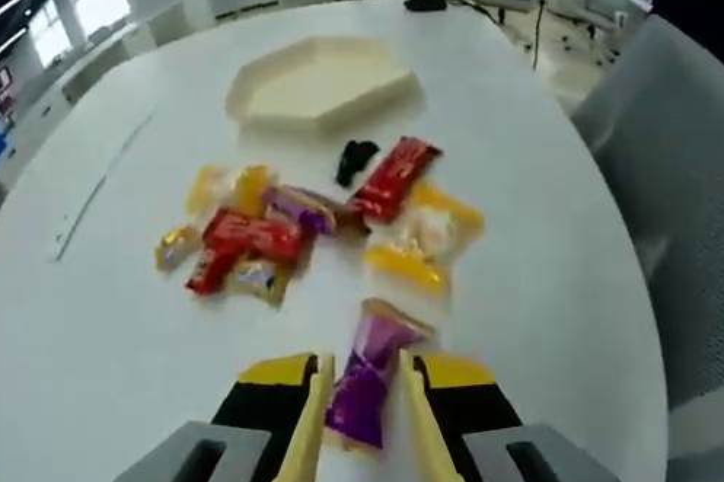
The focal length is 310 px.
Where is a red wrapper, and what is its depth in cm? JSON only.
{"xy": [379, 198], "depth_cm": 21.1}
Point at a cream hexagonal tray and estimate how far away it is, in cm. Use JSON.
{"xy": [318, 85], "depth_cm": 33.3}
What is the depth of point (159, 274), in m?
0.203
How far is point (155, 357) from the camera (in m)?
0.163
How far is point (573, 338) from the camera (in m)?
0.148
